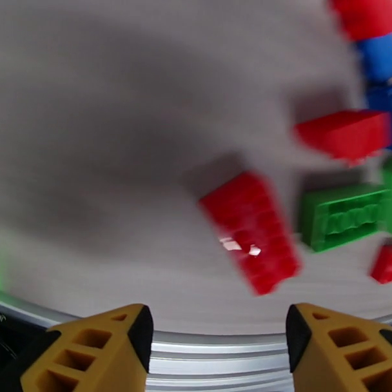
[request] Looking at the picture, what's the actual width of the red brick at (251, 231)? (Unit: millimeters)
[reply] 30mm
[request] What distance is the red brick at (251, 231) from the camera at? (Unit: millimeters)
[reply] 127mm
